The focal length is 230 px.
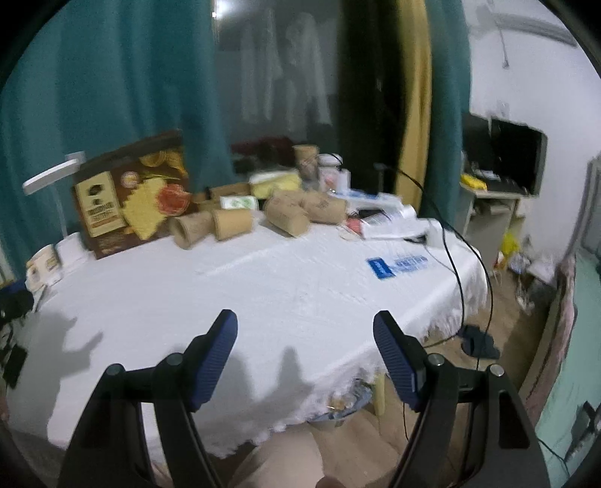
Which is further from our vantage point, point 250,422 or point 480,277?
point 480,277

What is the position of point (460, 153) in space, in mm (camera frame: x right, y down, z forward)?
(661, -415, 746)

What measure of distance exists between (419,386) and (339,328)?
0.702 feet

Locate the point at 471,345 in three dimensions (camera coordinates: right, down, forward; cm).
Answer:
(88.1, 49.6, 90.1)

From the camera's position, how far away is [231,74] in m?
0.939

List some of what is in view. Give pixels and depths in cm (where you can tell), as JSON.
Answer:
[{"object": "black cable", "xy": [452, 262]}, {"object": "jar", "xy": [331, 175], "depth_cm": 63.3}]

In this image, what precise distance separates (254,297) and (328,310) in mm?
110

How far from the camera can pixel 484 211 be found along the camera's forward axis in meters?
0.897

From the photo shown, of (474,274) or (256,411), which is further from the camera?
(474,274)

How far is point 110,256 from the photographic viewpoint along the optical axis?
1.501 feet

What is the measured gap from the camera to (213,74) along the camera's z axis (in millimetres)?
434

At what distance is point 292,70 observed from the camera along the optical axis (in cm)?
107.2

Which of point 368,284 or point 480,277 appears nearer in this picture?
point 368,284

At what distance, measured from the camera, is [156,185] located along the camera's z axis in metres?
0.460

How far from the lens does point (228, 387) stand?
0.206 meters

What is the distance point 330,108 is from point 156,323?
4.460 ft

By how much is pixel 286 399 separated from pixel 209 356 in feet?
0.556

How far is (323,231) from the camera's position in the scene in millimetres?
484
